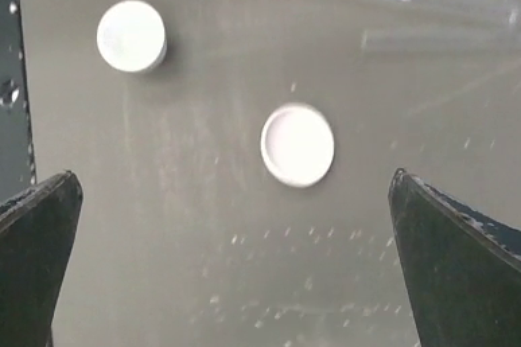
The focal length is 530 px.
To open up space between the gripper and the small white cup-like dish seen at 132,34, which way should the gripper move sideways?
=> right
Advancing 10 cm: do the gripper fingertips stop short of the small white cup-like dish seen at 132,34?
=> yes
